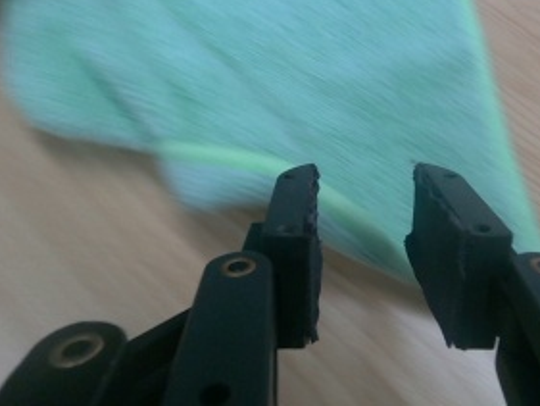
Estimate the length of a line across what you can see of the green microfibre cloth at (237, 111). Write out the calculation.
Actual size ≈ 20.5 cm
Endpoints: (22, 111), (500, 111)
Apparent size = 500 - 22 = 478 px
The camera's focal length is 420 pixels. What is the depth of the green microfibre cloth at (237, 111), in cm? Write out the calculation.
Depth = focal length * actual size / apparent size = 420 * 20.5 / 478 = 18.0 cm
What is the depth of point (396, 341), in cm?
14.2
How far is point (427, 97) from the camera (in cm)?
18.1
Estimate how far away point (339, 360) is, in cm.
14.0
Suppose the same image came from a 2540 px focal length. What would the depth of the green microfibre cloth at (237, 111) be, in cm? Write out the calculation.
Depth = focal length * actual size / apparent size = 2540 * 20.5 / 478 = 108.9 cm
